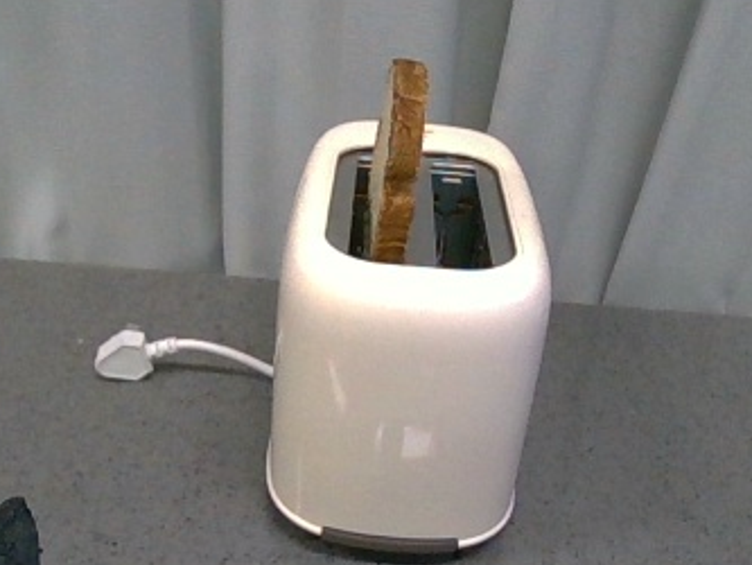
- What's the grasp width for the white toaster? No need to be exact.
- 0.12m
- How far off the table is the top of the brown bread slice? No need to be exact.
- 0.23m
